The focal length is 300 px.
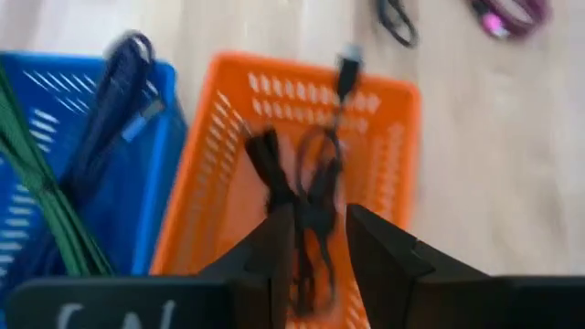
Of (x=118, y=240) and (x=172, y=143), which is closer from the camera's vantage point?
(x=172, y=143)

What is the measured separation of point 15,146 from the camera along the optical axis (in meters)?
0.148

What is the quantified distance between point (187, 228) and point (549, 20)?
30.5 centimetres

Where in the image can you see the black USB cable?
(306, 197)

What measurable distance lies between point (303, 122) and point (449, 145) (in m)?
0.104

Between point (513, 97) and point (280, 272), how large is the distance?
0.233m

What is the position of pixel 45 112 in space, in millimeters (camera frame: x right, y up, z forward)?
(-165, 36, 194)

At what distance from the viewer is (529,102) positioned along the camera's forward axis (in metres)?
0.215

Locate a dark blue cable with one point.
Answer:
(111, 109)

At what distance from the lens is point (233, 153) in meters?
0.193

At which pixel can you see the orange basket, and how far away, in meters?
[384, 137], 0.178 meters

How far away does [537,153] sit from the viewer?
8.13 inches

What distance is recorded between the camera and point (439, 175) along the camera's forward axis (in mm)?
203

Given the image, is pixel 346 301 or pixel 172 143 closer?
pixel 172 143

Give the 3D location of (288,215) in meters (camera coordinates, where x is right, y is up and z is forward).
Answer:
(-0.002, -0.015, 0.094)

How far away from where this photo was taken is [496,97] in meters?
0.216

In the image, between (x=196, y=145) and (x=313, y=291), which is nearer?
(x=196, y=145)

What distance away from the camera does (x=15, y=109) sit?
0.150 meters

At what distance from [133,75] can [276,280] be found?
13.6 centimetres

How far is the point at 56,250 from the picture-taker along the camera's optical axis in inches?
6.55
